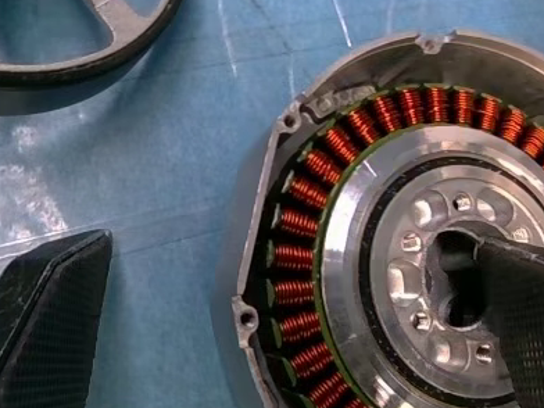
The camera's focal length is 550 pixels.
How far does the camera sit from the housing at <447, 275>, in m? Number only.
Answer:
0.100
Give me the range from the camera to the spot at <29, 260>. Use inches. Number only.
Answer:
3.0
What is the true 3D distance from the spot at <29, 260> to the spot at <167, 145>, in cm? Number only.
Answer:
4.7
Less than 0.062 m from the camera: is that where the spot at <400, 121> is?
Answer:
no
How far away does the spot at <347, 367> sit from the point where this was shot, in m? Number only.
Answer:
0.097
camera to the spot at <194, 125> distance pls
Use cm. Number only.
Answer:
12.1
